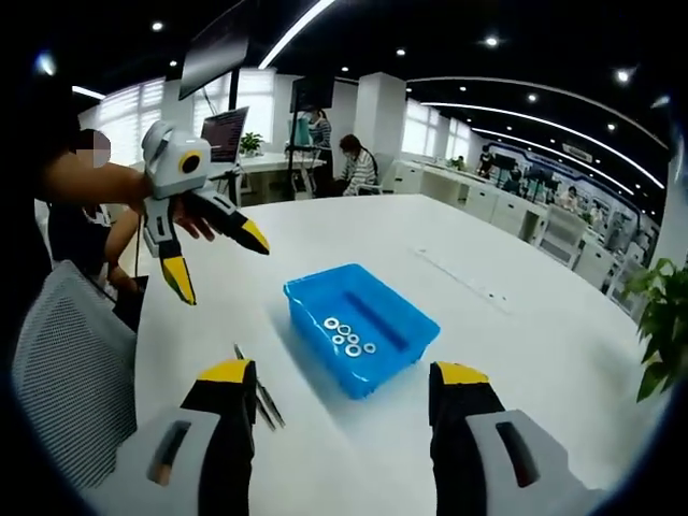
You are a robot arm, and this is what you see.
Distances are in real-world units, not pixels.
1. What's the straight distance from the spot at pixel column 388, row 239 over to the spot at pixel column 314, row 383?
429mm
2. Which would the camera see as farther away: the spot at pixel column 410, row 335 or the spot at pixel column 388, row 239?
The spot at pixel column 388, row 239
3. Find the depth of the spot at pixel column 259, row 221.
602mm
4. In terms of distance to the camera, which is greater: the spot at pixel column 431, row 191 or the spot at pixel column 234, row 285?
The spot at pixel column 431, row 191
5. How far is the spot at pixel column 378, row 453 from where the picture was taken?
154mm
